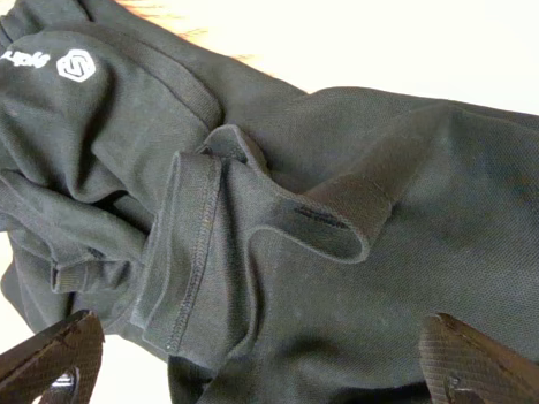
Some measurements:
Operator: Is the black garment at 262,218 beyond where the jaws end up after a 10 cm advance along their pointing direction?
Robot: Nope
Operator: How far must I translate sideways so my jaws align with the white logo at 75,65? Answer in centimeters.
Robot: About 9.9 cm left, I think.
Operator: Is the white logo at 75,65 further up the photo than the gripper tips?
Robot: Yep.
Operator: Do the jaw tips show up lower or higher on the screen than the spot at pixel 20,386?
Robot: In the photo, the jaw tips appear higher than the spot at pixel 20,386.
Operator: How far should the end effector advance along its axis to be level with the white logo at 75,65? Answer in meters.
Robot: 0.135 m from the fingertips.
